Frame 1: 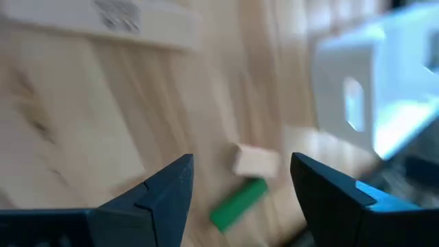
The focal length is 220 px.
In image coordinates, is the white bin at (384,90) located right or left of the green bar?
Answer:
right
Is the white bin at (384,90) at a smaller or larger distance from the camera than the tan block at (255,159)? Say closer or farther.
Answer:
farther
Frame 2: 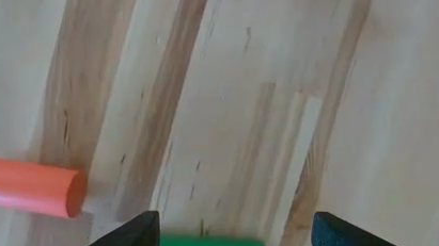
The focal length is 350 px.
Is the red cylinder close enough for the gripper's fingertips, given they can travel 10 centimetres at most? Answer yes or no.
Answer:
no
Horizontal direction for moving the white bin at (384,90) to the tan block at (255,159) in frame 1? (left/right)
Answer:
left
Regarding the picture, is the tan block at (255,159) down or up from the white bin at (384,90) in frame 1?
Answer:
down
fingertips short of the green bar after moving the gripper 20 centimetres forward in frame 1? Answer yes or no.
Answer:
no
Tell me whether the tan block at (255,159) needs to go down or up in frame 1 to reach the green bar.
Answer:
down
